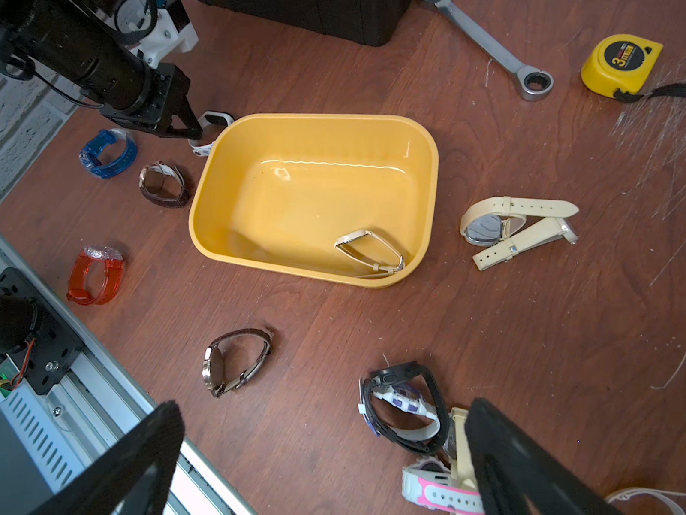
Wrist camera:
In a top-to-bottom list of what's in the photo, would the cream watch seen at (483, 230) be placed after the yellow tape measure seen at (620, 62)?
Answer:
yes
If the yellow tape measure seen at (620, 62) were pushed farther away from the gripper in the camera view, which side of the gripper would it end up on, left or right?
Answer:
right
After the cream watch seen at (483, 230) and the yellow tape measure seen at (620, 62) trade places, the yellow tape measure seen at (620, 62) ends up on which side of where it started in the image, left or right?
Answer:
left
